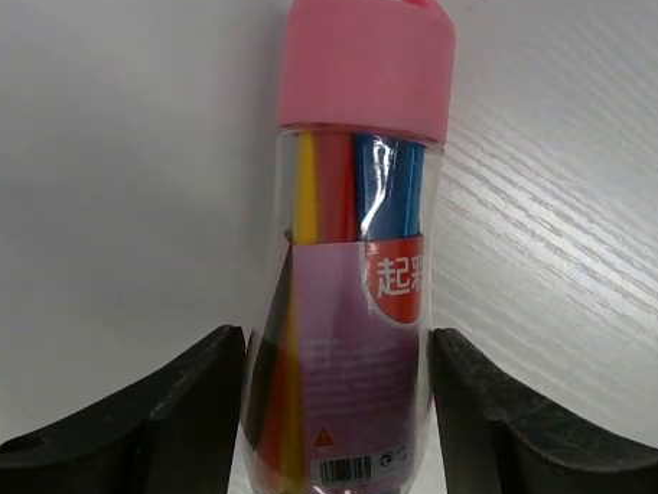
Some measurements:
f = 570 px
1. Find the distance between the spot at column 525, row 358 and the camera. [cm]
17.1
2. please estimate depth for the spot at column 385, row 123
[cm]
12.4
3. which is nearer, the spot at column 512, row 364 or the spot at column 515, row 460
spot at column 515, row 460
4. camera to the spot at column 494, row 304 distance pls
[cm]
17.0
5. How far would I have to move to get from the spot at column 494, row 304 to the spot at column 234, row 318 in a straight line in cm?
7.9
